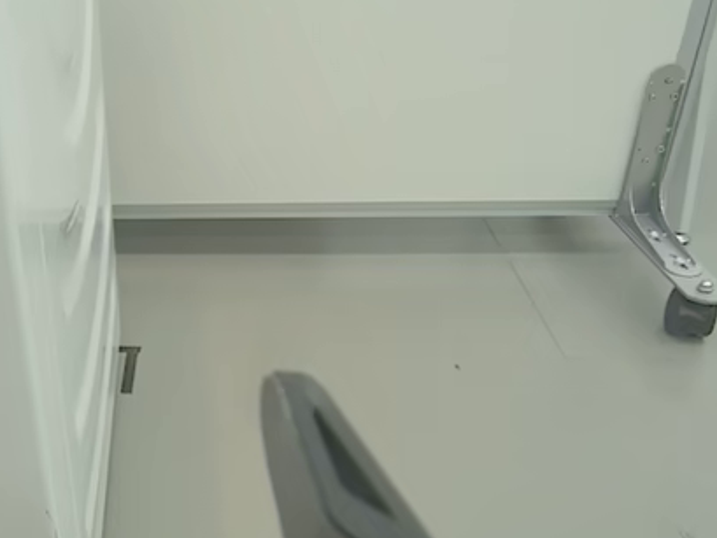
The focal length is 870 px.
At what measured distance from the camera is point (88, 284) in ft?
2.022

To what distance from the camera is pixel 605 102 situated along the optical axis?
3.551ft

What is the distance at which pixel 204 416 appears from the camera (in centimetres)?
83.7

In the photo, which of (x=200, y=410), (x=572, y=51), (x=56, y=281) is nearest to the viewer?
(x=56, y=281)

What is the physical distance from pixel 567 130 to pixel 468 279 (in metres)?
0.189

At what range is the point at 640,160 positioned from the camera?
1.116 m

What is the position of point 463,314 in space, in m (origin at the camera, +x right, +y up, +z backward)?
(0.109, -0.052, -1.046)

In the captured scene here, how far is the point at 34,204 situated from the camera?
0.391m

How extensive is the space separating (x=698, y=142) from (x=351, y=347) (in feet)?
1.448

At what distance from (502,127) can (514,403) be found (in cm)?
33.0

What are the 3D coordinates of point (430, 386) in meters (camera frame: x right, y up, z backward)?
(0.068, -0.118, -0.922)

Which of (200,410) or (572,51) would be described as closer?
(200,410)

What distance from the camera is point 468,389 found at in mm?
922

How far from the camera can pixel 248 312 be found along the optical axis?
3.340 ft

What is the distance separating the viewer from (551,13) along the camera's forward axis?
102.6 cm

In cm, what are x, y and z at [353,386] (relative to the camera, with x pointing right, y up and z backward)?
(-0.5, -11.7, -90.6)

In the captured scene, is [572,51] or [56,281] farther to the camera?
[572,51]

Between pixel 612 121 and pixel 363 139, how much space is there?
26.4 cm

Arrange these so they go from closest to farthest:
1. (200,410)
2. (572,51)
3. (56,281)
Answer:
(56,281) → (200,410) → (572,51)

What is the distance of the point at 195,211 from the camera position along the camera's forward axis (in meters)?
1.051

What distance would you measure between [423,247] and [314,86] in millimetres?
281

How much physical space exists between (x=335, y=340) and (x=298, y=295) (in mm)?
107
